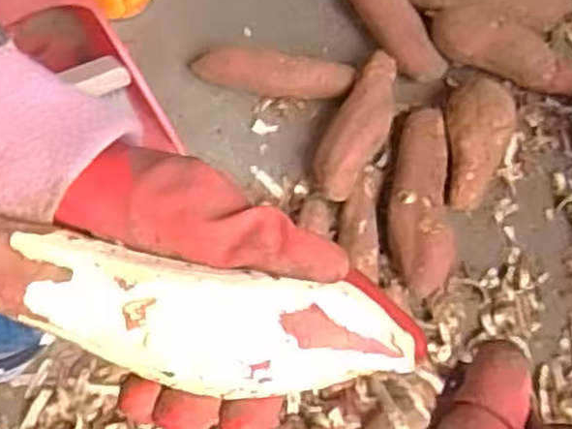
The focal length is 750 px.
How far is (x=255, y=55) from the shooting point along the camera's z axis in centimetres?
81.4

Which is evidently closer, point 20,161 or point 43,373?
point 20,161

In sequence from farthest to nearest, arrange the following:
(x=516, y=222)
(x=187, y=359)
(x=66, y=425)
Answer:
1. (x=516, y=222)
2. (x=66, y=425)
3. (x=187, y=359)

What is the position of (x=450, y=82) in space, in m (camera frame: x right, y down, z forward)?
(0.185, -0.149, 0.860)

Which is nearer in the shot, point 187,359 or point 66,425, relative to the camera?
point 187,359

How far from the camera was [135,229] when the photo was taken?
28.9cm

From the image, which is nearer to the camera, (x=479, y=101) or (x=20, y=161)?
(x=20, y=161)

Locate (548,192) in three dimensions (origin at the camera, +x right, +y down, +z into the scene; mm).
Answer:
(279, -25, 834)

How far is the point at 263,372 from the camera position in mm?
284

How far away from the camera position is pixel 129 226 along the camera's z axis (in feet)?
0.949

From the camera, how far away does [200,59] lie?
826 millimetres

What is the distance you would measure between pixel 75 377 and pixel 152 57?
14.76 inches

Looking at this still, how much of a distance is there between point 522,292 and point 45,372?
497 millimetres

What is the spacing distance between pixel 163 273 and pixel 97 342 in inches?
1.37

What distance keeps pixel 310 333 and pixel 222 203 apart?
6.0cm

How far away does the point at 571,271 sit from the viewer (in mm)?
815

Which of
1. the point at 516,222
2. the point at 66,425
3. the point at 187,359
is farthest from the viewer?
the point at 516,222

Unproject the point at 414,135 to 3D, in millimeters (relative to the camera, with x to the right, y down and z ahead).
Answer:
(135, -85, 805)

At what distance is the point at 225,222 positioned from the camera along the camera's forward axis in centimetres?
29.0

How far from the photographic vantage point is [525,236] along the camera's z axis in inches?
32.32

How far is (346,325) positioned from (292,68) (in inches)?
21.63

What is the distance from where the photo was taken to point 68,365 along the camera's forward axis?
76.2 cm

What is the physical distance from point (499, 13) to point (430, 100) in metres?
0.120
